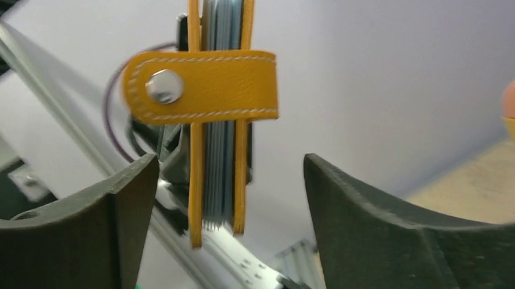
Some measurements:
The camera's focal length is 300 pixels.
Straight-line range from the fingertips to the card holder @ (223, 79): 59 millimetres.
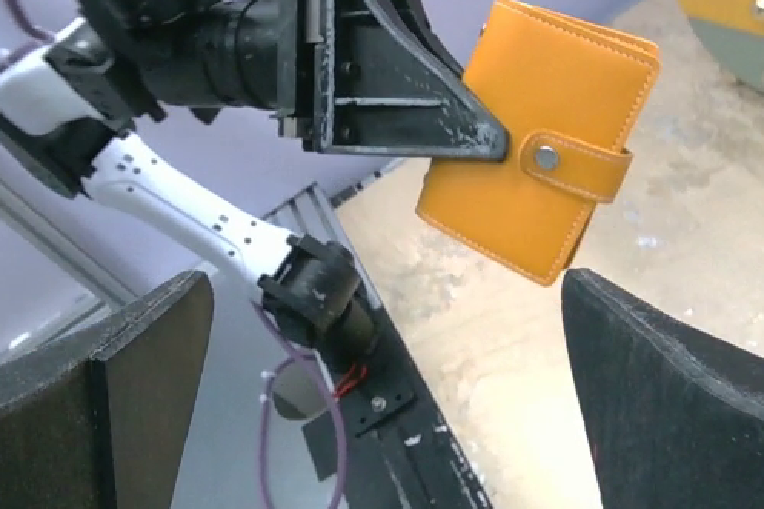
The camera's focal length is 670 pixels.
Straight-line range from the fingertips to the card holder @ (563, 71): 156 millimetres.
